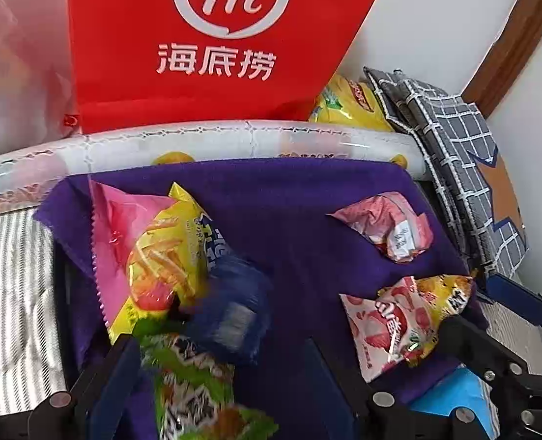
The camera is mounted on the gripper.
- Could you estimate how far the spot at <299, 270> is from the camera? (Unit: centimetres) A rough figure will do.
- The spot at <299, 270> sits about 23cm away.
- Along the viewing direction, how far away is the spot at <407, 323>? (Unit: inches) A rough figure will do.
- Maybe 8in.
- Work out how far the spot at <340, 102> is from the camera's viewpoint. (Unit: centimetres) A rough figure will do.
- Close to 34cm.
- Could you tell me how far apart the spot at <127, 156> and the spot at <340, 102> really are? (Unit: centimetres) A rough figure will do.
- roughly 25cm
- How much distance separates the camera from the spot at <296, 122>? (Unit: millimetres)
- The spot at <296, 122> sits about 262mm away.
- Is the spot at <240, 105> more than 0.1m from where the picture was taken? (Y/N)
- Y
